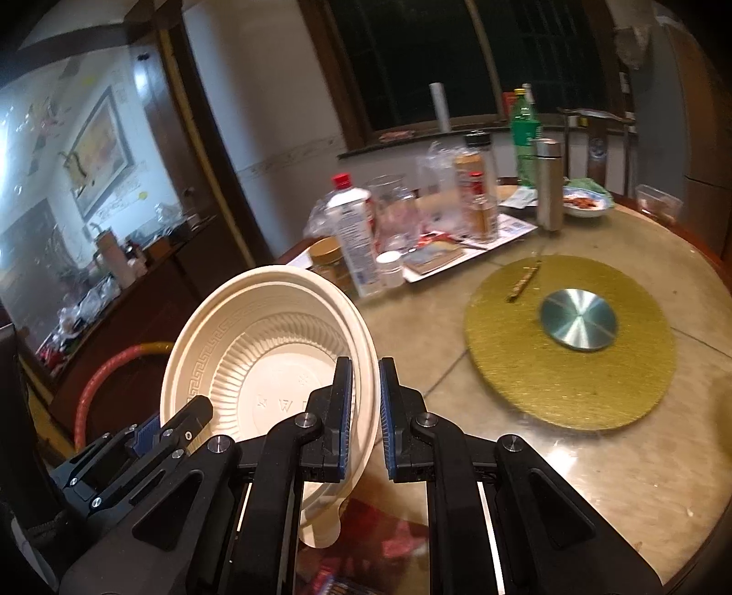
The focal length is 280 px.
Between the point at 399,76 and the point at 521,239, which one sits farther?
the point at 399,76

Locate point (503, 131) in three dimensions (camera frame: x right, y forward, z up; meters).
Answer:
(0.779, 1.221, 0.930)

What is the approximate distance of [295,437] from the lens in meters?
0.070

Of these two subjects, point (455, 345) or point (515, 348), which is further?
point (455, 345)

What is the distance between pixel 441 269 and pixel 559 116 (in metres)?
1.587

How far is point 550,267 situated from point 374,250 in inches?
11.75

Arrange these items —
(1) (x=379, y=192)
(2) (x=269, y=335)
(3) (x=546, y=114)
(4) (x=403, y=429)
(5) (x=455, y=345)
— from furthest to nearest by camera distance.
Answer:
(3) (x=546, y=114)
(1) (x=379, y=192)
(5) (x=455, y=345)
(2) (x=269, y=335)
(4) (x=403, y=429)

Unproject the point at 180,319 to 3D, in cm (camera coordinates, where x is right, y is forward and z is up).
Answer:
(-80.8, 106.7, -8.9)

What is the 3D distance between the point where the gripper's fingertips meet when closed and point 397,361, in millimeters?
249

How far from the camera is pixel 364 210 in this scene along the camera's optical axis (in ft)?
1.292

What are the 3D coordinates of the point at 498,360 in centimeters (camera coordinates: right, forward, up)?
(15.9, 29.7, -7.1)

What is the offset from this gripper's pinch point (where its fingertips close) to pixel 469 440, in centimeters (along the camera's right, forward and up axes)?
(3.1, -5.6, -0.6)

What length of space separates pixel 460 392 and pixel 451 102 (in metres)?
1.592

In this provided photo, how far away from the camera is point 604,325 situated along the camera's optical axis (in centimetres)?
26.6

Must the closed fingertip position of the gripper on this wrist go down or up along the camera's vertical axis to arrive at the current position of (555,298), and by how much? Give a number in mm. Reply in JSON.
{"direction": "up", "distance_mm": 37}

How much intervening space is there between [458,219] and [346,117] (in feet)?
4.052

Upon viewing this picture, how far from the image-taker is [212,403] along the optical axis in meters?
0.163

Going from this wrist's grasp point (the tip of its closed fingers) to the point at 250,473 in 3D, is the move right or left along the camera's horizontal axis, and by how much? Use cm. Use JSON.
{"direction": "left", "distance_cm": 3.3}

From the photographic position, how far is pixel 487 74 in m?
1.075

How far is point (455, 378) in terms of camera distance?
0.322m

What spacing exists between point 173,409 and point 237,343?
0.066 metres

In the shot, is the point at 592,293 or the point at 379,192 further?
the point at 379,192

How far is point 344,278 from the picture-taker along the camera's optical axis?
47.1 centimetres

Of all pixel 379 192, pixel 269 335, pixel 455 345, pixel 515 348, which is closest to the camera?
pixel 269 335

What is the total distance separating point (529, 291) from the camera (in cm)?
36.7

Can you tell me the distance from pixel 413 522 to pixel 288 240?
6.334ft

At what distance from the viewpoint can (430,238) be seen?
0.573 metres
